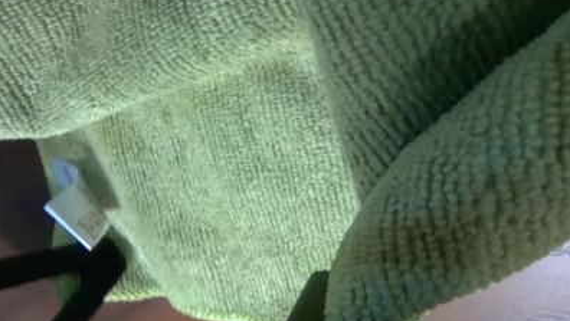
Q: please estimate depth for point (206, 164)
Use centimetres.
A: 13.2 cm
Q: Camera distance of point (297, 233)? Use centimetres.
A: 12.2 cm
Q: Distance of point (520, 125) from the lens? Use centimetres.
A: 6.3 cm
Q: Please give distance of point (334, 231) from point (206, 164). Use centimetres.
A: 4.1 cm
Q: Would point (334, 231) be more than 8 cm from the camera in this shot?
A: yep
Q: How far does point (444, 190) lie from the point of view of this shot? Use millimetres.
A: 70 mm
